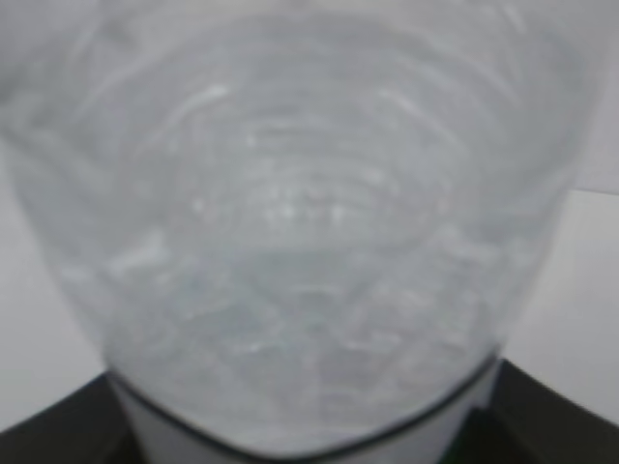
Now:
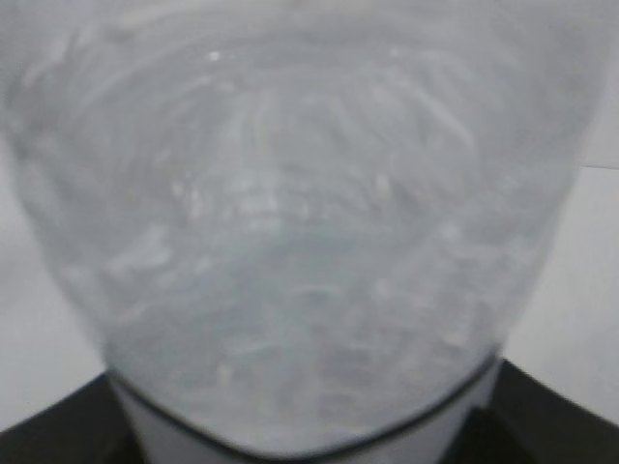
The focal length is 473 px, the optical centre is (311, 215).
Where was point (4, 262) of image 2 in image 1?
out of view
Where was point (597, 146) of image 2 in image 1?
[582, 169]
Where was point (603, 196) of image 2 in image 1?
[587, 231]
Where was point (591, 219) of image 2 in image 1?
[573, 263]
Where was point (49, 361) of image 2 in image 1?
out of view
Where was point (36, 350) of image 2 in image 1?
out of view
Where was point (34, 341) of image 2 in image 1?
out of view
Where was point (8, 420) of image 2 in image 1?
out of view
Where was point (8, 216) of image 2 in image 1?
out of view
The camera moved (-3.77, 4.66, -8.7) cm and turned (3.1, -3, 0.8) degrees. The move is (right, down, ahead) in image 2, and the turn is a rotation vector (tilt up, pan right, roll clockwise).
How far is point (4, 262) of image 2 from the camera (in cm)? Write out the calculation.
In image 1: out of view, so can't triangulate
Depth by eye: about 43.8 cm
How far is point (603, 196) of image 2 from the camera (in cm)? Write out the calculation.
In image 1: (587, 231)
Lens distortion: small
With the camera's turn undone = (587, 231) rotated by (-3.1, 3, -0.8) degrees = (623, 253)
Parallax in y = 253 - 196 = 57 px
Pixels from centre = 253 - 215 = 38 px
Depth = (focal length * move down - pixels from centre * move ahead) / parallax = (473 * 4.66 - 38 * (-8.7)) / 57 = (2204.18 - (-330.6)) / 57 = 2534.78 / 57 = 44.5 cm
